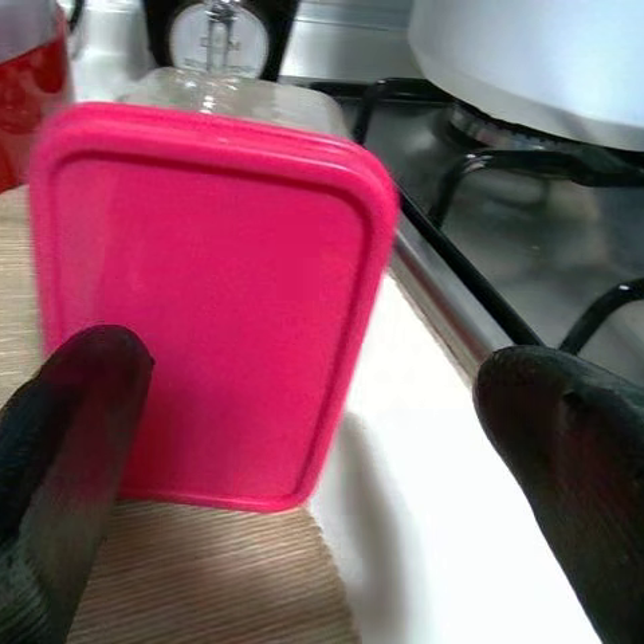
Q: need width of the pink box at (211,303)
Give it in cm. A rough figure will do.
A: 6cm.
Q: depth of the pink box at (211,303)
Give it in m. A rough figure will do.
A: 0.10m.
